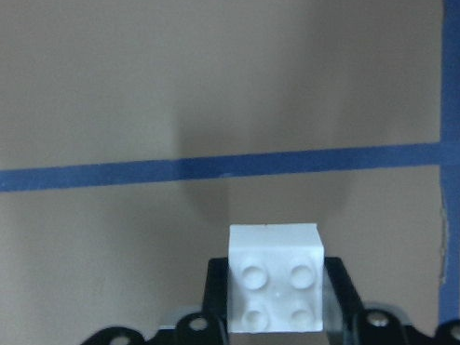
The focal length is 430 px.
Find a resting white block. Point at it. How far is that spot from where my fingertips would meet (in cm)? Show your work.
Where the fingertips would meet: pixel (274, 284), depth ≈ 16.0 cm
Resting white block: pixel (274, 258), depth ≈ 14.3 cm
Ahead = object depth − fingertip depth = 14.3 − 16.0 = -1.7 cm
Right of the fingertips ≈ -0.1 cm
Down from the fingertips ≈ -1.5 cm
Distance = √(ahead² + right² + down²) = √((-1.7)² + (-0.1)² + (-1.5)²) = 2.3 cm
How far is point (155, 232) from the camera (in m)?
0.193
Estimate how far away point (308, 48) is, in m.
0.178
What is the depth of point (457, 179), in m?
0.187
